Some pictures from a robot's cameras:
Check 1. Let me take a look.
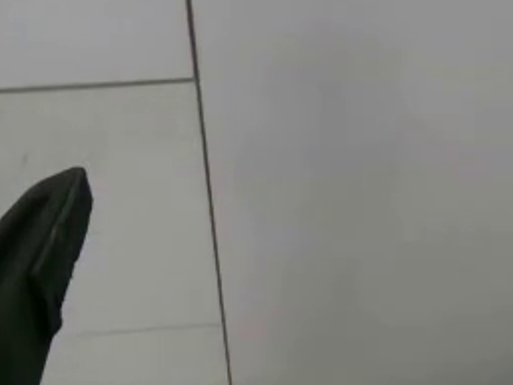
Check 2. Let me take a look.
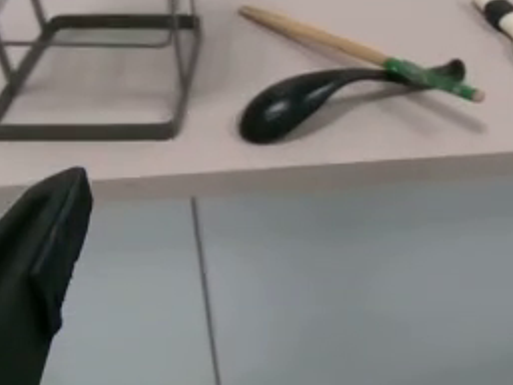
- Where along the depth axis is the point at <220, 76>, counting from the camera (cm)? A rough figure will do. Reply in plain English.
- The distance from the camera to the point at <220, 76> is 46 cm.
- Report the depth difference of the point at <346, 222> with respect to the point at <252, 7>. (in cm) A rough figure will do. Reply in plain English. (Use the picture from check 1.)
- Compared with the point at <252, 7>, the point at <346, 222> is farther from the lens by 10 cm.
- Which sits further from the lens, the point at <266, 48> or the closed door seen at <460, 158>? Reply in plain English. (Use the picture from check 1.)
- Of the closed door seen at <460, 158> and the point at <266, 48>, the camera is farther from the closed door seen at <460, 158>.
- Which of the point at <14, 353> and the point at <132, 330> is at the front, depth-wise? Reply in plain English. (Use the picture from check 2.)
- Of the point at <132, 330> and the point at <14, 353>, the one nearer the lens is the point at <14, 353>.
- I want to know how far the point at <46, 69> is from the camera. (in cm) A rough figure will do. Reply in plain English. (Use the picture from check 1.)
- Along the camera's viewing axis, the point at <46, 69> is 38 cm out.
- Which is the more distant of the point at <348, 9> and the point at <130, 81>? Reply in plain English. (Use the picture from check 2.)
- Of the two, the point at <348, 9> and the point at <130, 81>, the farther is the point at <348, 9>.
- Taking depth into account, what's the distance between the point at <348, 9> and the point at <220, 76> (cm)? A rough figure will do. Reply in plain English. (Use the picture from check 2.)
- From the point at <348, 9> to the point at <220, 76> it is 15 cm.
